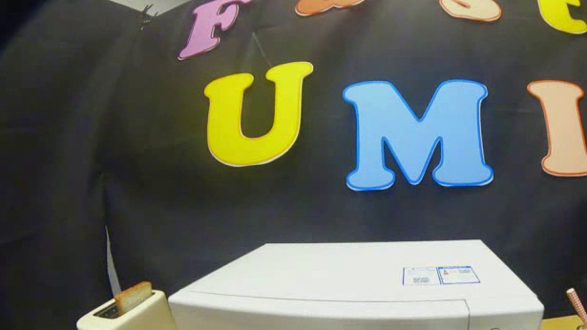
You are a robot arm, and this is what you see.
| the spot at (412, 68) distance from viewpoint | 0.694 meters |
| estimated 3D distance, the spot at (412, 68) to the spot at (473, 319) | 0.671 meters |
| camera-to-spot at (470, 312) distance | 0.190 meters |
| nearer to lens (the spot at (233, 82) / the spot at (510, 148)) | The spot at (510, 148) |
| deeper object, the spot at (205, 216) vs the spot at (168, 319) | The spot at (205, 216) |
